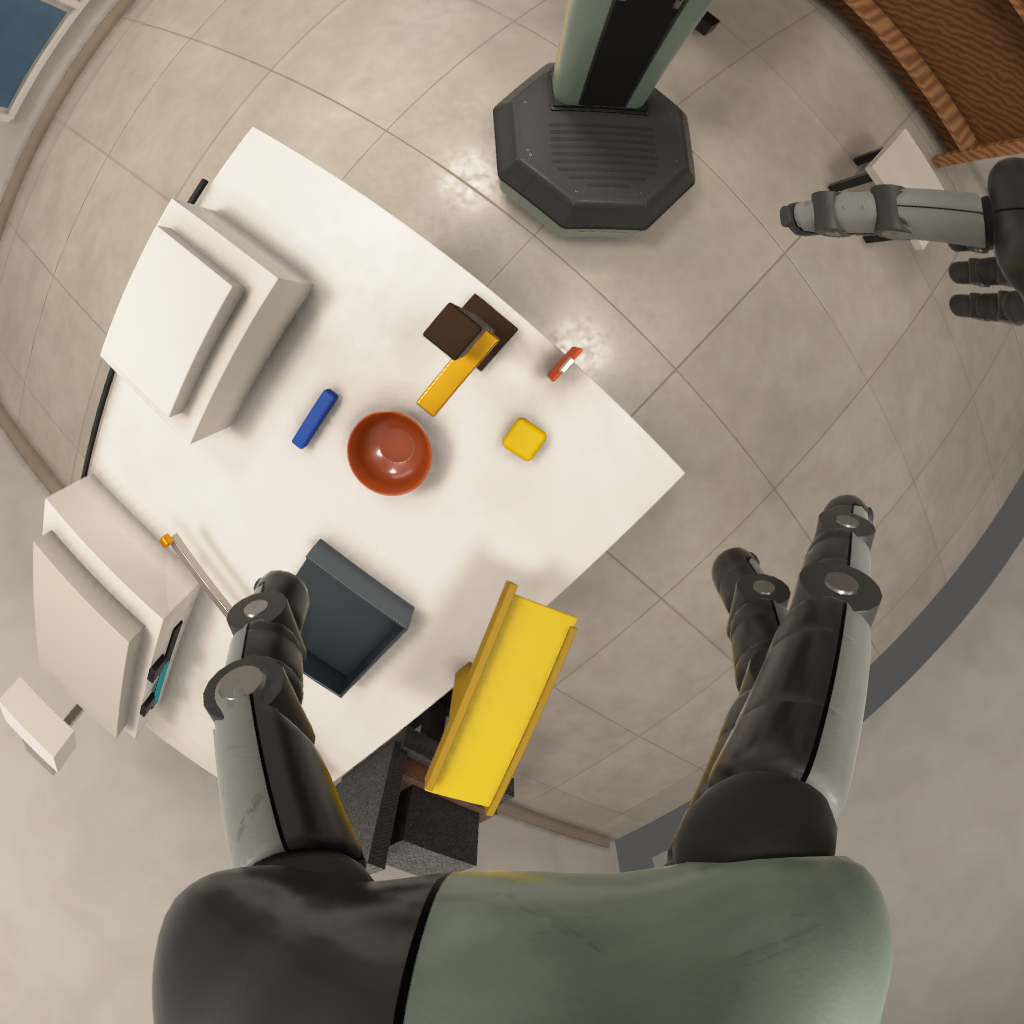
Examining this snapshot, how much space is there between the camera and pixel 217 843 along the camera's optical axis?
1025 mm

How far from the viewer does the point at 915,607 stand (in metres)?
1.702

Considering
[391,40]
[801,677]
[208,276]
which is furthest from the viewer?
[391,40]

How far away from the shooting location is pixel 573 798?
2171 millimetres

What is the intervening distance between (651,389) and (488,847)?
7.410ft

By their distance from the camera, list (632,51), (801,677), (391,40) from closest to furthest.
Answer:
(801,677) < (632,51) < (391,40)

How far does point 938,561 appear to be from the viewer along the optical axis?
1.590m

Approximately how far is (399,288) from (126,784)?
1784 mm

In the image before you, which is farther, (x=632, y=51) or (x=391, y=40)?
(x=391, y=40)

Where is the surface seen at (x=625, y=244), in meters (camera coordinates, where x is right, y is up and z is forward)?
(0.340, 0.801, 1.132)

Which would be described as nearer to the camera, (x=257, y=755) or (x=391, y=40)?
(x=257, y=755)

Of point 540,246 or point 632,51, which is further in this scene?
point 540,246

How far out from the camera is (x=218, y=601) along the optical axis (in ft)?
1.911

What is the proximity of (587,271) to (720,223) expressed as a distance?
48.5 cm

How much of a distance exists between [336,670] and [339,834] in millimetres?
752

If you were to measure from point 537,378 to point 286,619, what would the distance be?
1.557 ft

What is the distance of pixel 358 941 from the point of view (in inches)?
0.82

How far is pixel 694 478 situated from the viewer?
4.672 feet

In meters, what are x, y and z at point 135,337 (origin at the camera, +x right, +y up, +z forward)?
(-0.456, 0.211, 0.370)

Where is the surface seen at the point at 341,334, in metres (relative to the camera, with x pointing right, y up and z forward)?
(-0.217, 0.226, 0.506)

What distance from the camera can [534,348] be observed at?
51.7cm

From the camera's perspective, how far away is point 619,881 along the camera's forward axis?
0.095ft

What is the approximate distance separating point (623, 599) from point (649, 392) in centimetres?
76.5
